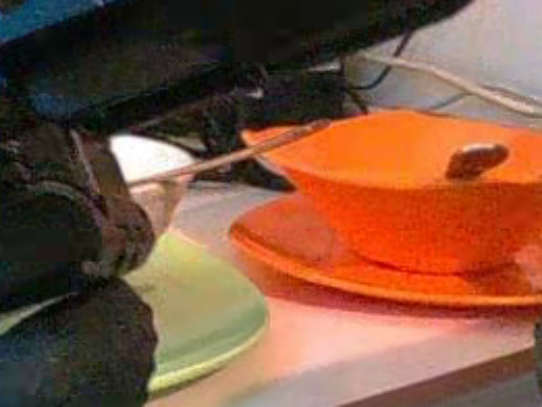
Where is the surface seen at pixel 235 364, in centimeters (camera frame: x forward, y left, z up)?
(30.7, 1.3, -6.0)

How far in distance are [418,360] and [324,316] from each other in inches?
2.19

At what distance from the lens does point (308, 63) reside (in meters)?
0.088

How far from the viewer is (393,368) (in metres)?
0.309

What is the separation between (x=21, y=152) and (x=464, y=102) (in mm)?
619

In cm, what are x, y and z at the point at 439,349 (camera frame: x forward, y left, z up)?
(32.7, -6.7, -5.8)

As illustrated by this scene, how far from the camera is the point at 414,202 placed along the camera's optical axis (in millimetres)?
363

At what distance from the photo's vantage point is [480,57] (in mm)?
658

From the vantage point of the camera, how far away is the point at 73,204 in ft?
0.255

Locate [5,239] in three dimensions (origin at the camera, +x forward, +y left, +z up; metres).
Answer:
(0.076, 0.024, -0.003)

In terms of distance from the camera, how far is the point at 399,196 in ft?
1.184

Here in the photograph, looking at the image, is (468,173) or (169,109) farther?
(468,173)

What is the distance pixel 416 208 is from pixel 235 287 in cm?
8.7

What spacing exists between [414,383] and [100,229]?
0.775ft

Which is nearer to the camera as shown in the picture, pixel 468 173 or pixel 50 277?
pixel 50 277

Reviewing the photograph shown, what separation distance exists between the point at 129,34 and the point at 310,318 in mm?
288

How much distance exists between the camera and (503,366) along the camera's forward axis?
0.314m

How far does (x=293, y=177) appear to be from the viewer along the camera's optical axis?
15.74 inches

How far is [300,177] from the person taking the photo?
1.293ft
